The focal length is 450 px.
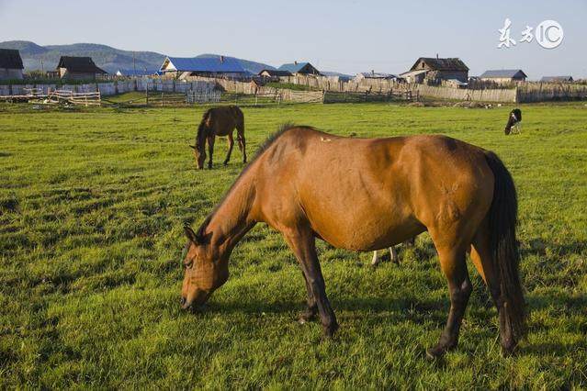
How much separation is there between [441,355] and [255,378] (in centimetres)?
178

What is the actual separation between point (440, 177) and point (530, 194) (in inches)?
322

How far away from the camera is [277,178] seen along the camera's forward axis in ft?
15.9

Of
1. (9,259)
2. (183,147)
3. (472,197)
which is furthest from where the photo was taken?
(183,147)

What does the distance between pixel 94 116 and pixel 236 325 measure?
31.2m

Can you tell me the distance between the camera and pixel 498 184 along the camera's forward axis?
13.9 feet

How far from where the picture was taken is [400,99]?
58.4 metres

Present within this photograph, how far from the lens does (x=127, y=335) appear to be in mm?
4640

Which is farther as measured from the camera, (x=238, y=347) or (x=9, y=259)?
(x=9, y=259)

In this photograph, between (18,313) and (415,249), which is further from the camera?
(415,249)

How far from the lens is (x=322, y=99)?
52392 millimetres

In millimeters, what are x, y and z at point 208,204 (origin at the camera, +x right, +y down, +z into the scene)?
(-1852, 191, 9963)

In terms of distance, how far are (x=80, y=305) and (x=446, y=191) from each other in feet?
13.9

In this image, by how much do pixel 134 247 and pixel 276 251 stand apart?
2307 mm

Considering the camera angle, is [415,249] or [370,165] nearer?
[370,165]

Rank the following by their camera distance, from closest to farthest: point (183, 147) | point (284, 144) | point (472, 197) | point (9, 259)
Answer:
point (472, 197) → point (284, 144) → point (9, 259) → point (183, 147)

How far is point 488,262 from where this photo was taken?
4424 millimetres

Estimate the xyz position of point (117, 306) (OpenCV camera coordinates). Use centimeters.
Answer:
(-204, 128, 526)

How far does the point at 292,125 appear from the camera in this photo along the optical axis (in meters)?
5.31

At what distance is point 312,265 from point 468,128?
23.3 meters

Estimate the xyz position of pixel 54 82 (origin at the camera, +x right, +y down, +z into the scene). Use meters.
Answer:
(-30.40, -14.44, 57.86)

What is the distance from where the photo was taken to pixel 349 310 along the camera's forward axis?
209 inches

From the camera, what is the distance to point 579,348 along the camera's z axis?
4.39m
